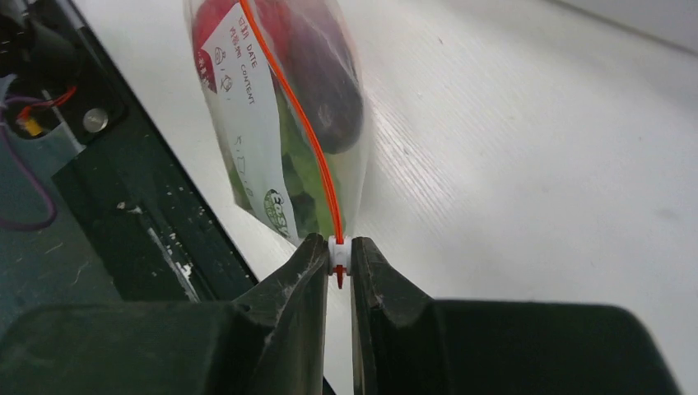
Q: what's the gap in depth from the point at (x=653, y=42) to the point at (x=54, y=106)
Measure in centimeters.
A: around 8.9cm
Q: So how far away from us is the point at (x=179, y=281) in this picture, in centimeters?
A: around 38.4cm
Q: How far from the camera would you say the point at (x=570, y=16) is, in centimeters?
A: around 35.1cm
